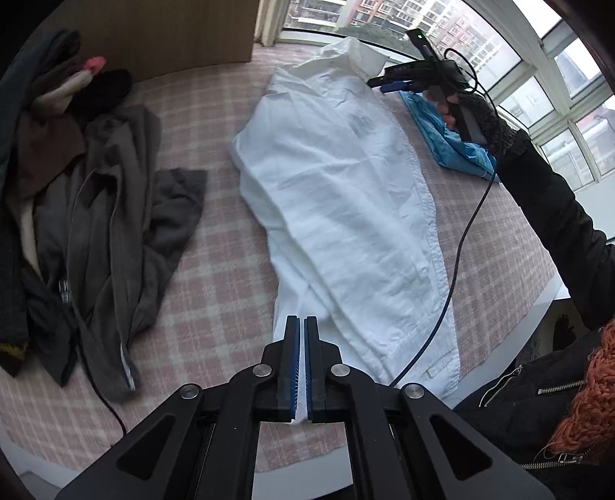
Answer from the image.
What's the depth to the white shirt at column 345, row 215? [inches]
Around 9.8 inches.
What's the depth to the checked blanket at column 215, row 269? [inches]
Around 9.1 inches.
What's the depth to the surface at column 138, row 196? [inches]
Around 7.9 inches.
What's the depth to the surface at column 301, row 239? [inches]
Around 9.0 inches.
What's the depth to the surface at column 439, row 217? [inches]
Around 12.9 inches.
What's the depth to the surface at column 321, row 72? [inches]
Around 12.6 inches.
